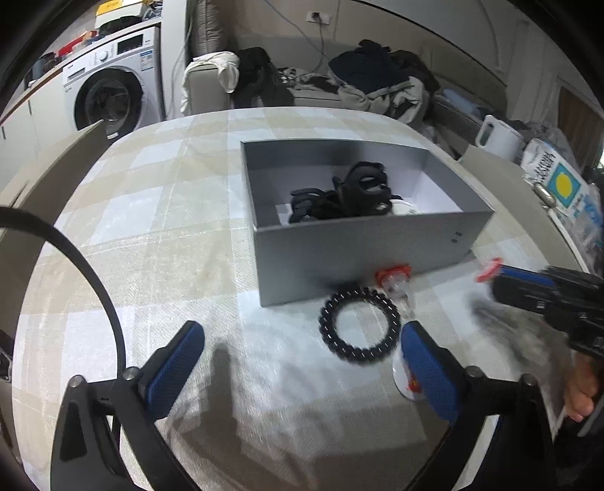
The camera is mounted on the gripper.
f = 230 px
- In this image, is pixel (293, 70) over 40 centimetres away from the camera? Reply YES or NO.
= YES
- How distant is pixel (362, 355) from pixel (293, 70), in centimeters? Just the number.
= 147
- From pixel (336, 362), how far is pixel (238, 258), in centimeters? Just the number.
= 10
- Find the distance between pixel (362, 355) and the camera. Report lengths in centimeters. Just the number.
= 12
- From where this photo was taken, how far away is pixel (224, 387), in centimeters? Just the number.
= 11
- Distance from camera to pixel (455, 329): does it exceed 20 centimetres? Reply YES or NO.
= NO
